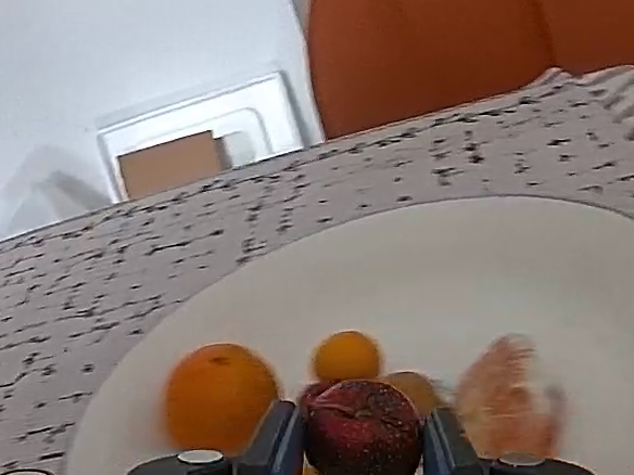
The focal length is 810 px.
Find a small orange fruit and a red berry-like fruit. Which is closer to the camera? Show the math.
Small orange fruit: at (347, 352), depth ≈ 27.5 cm
Red berry-like fruit: at (359, 440), depth ≈ 12.8 cm
Depths: 12.8 < 27.5
Closer to the camera: red berry-like fruit
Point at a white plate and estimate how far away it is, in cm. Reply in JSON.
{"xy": [613, 308], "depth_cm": 25.5}
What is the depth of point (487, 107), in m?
0.524
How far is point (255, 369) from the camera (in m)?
0.264
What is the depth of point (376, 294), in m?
0.316
